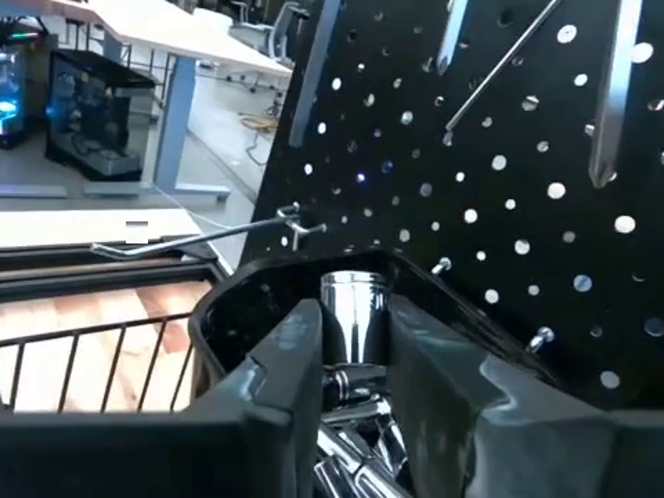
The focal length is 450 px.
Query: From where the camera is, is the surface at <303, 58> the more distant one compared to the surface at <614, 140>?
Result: yes
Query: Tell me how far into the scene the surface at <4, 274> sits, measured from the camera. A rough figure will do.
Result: 44 cm
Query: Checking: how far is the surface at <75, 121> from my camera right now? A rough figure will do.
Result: 202 cm
